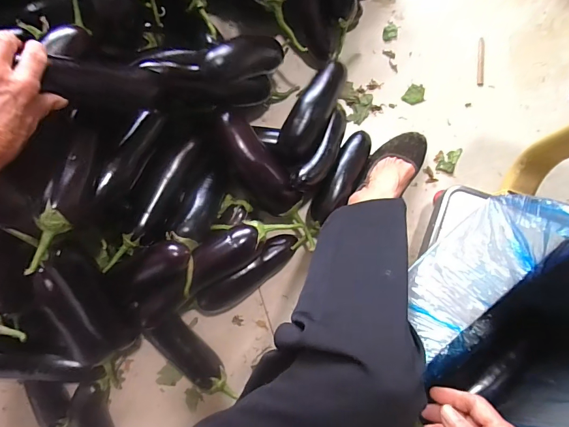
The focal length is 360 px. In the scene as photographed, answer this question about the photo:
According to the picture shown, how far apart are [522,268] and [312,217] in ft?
1.131

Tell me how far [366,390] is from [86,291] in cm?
45.5

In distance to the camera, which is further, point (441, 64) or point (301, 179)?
point (441, 64)

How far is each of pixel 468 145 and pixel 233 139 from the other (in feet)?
1.425

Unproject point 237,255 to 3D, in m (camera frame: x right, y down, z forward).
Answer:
(-0.079, 0.071, 0.617)

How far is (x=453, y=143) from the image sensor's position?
0.679m

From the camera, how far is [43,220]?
1.386 feet

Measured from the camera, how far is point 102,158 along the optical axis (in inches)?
19.42

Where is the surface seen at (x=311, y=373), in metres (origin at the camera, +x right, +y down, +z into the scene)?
(0.021, 0.126, 0.288)

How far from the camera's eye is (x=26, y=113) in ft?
1.159

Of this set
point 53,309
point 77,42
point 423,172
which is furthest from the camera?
point 423,172

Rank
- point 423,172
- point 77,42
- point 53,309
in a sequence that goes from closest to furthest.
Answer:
point 77,42 < point 53,309 < point 423,172

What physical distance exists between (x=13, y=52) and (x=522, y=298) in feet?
2.279

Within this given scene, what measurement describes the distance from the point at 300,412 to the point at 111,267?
429mm

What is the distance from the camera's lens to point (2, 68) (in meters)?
0.340

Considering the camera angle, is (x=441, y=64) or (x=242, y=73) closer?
(x=242, y=73)

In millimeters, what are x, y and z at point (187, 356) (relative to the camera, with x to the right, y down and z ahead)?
(-170, 251, 637)

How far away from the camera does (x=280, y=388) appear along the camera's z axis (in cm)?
30.9

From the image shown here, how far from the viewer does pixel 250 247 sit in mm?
617

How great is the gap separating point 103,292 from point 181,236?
0.148m

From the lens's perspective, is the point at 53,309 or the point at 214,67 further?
the point at 53,309

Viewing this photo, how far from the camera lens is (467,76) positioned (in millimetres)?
680

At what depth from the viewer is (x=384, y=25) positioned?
2.274 ft
